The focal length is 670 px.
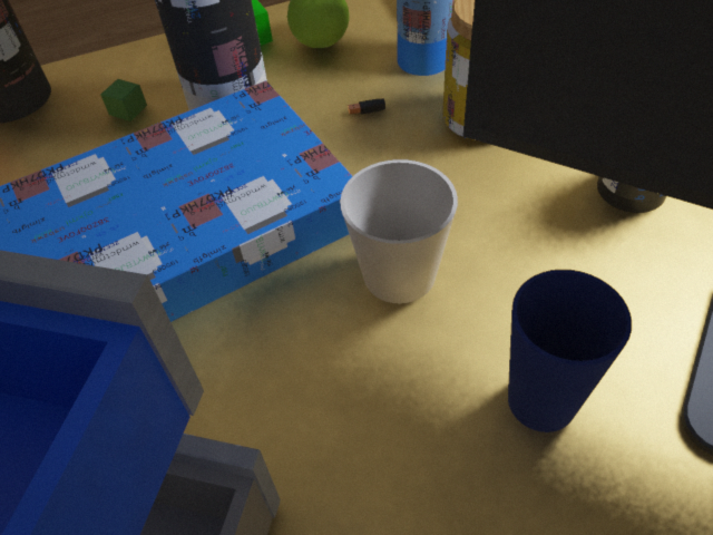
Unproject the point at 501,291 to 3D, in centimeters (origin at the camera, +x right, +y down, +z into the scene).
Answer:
(11.9, 2.0, 54.8)

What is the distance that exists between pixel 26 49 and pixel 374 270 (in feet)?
1.555

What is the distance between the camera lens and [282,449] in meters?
0.473

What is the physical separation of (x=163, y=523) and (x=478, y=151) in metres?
0.434

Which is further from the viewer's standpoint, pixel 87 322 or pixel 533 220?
pixel 533 220

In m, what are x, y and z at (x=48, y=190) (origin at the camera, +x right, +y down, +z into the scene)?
(-0.269, -0.068, 0.583)

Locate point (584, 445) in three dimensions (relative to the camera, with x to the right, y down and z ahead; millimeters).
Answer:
(158, 123, 462)

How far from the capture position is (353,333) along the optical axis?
1.739 feet

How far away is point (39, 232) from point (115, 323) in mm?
372

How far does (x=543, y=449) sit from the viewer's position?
462mm

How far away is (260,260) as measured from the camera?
0.554 metres

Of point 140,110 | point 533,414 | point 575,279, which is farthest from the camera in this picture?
point 140,110

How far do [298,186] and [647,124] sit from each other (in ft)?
0.932

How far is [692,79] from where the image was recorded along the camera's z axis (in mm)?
356

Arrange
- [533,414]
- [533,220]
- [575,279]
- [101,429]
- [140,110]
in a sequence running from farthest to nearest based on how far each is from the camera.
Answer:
[140,110] → [533,220] → [533,414] → [575,279] → [101,429]

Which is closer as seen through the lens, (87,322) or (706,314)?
(87,322)

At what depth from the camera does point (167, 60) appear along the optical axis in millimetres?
784

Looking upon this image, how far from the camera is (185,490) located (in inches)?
16.01

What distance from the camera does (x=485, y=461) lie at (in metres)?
0.458

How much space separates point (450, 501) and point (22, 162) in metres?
0.540

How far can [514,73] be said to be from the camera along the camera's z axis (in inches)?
16.00

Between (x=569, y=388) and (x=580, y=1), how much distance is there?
0.723ft

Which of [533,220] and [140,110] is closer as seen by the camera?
[533,220]
